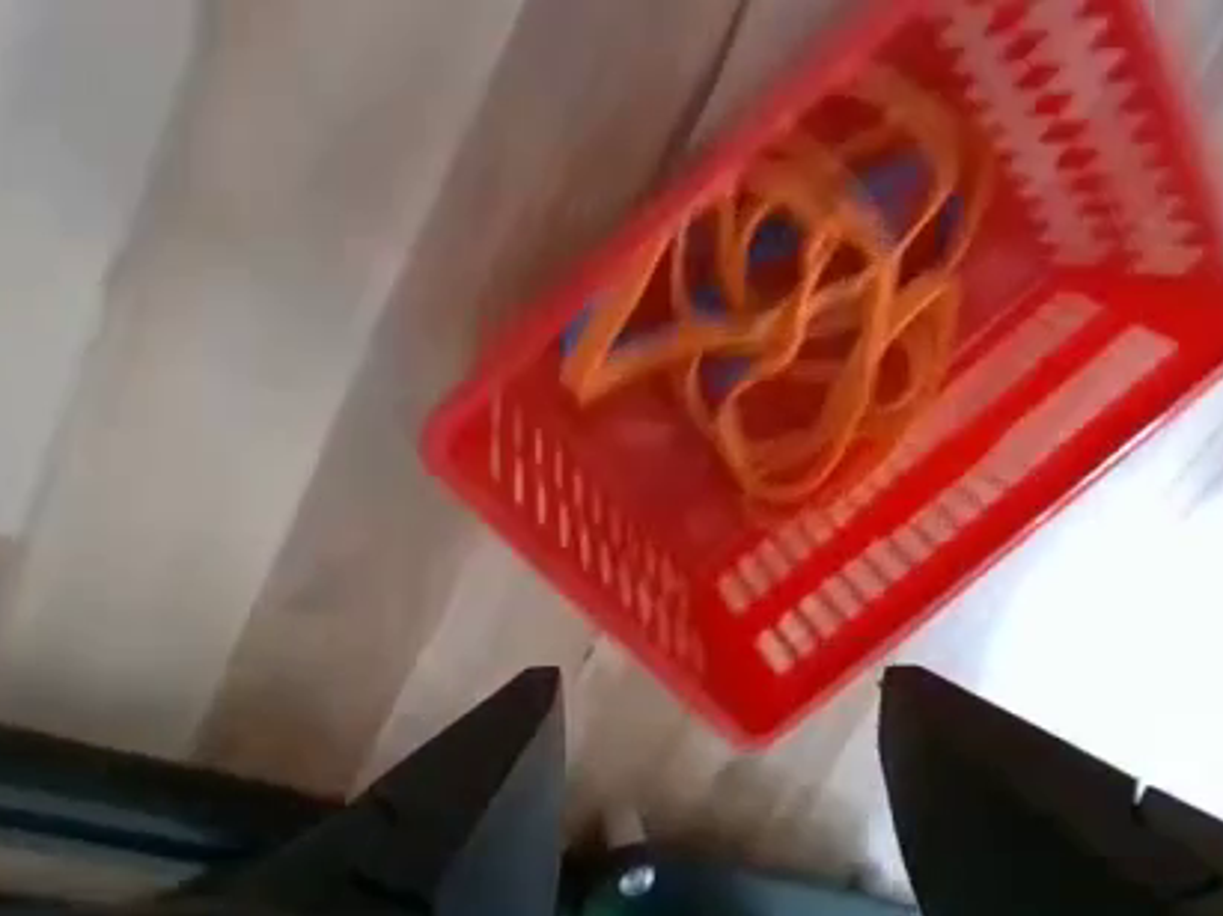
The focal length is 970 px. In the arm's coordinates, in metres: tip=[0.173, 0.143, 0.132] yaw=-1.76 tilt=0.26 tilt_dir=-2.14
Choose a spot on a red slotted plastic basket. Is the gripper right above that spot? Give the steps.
Red slotted plastic basket: at (760, 608)
Going straight down, the gripper lands at: (555, 369)
Gap right in the picture: about 0.050 m
Gap up in the picture: about -0.066 m
Picture right, in the arm's axes = (cos(yaw), sin(yaw)) = (cos(-1.76), sin(-1.76)) = (-0.188, -0.982)
Picture up, in the arm's axes = (-sin(yaw), cos(yaw)) = (0.982, -0.188)
Move = gap right * picture right + gap up * picture up = 0.050 * (-0.188, -0.982) + (-0.066) * (0.982, -0.188) = (-0.074, -0.037) m
Target = tip + move = (0.173, 0.143) + (-0.074, -0.037) = (0.099, 0.106) m
Length of the move = sqrt((-0.074)^2 + (-0.037)^2) = 0.083 m
Lined up (within 0.02 m)? 0.083 >= 0.02, so no
